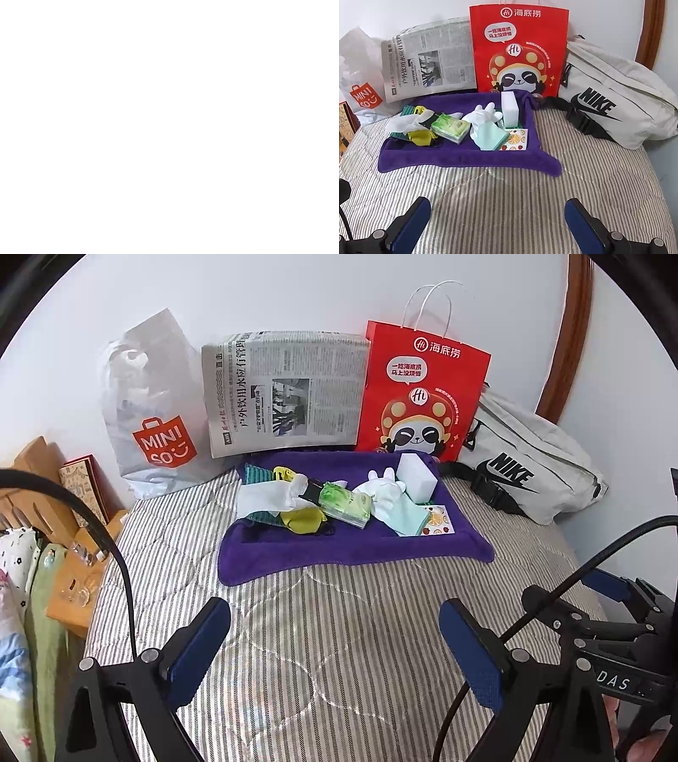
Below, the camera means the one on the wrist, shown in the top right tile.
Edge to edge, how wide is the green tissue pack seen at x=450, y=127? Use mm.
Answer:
It measures about 52 mm.
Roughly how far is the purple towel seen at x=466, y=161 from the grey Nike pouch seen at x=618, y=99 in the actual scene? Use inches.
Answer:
They're about 14.3 in apart.
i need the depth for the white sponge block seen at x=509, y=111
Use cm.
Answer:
The camera is 36.0 cm from the white sponge block seen at x=509, y=111.
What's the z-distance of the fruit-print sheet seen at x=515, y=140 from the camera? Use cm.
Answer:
Roughly 35.5 cm.
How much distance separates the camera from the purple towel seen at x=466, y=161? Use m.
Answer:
Somewhere near 0.326 m.
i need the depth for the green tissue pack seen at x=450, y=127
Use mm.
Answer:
That's 355 mm.
